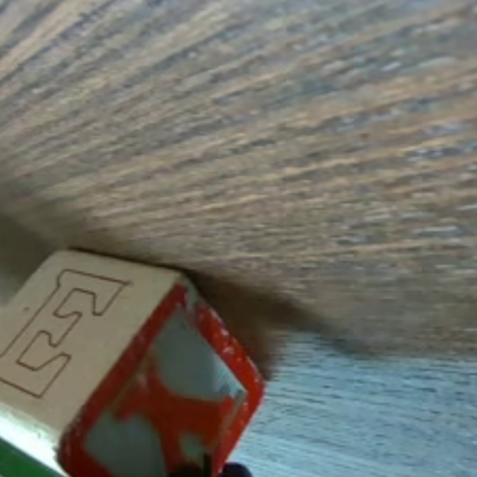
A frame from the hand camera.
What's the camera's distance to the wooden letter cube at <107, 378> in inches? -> Approx. 3.4 inches.
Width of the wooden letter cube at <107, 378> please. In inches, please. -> Approx. 1.6 inches.
